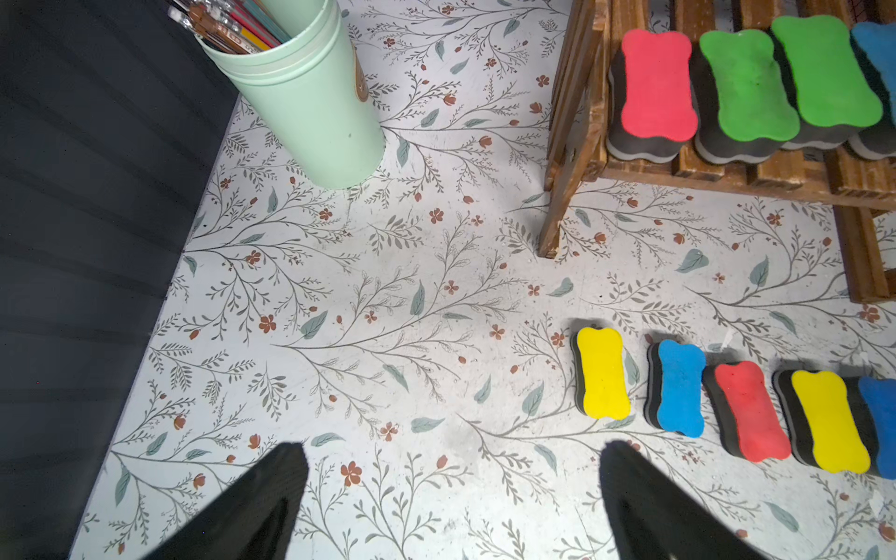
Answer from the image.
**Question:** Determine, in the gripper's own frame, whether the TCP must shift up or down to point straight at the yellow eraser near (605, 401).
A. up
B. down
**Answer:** B

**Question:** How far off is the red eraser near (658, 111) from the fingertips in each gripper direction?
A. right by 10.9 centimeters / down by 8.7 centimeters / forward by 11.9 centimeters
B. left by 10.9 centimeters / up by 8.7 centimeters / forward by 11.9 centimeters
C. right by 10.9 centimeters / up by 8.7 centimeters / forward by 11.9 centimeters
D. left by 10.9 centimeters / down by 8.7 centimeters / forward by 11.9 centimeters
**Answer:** C

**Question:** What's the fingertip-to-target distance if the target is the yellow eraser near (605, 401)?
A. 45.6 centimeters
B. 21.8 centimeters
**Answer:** B

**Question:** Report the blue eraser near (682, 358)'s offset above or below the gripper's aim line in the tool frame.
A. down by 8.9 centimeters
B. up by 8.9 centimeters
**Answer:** A

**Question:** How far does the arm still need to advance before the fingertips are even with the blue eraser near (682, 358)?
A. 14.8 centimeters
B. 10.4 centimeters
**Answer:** A

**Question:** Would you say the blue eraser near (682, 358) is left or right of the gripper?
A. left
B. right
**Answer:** B

